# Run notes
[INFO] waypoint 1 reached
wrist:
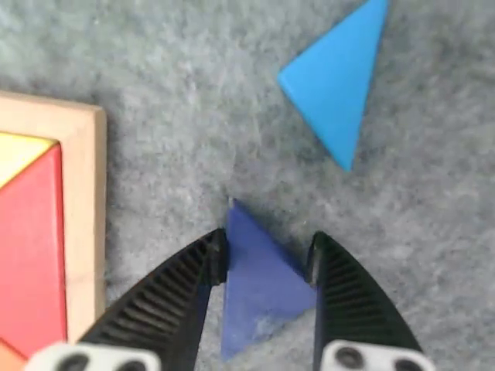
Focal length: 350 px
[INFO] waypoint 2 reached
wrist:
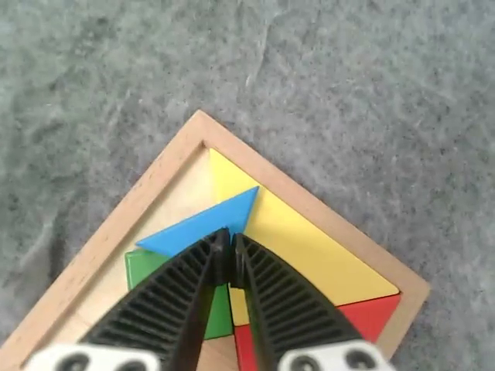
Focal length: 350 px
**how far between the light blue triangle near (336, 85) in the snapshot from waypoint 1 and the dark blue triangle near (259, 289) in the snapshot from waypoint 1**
~2.7 inches

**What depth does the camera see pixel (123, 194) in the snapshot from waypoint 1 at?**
~4.5 inches

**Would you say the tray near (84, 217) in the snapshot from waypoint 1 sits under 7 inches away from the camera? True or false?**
true

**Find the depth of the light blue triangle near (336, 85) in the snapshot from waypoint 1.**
~3.6 inches

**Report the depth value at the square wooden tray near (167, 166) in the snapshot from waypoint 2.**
~5.5 inches

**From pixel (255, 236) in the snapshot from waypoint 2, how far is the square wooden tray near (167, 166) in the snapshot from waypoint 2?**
~1.7 inches

